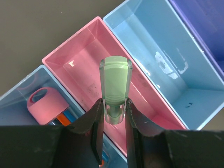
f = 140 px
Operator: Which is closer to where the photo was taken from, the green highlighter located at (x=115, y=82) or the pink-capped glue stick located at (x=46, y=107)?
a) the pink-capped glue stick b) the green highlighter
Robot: b) the green highlighter
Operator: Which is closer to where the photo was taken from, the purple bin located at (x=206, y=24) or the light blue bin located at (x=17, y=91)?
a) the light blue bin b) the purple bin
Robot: a) the light blue bin
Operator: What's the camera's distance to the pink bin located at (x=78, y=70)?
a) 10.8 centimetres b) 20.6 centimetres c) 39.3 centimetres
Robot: b) 20.6 centimetres
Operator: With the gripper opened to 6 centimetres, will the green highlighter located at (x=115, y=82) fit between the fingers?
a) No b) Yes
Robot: b) Yes
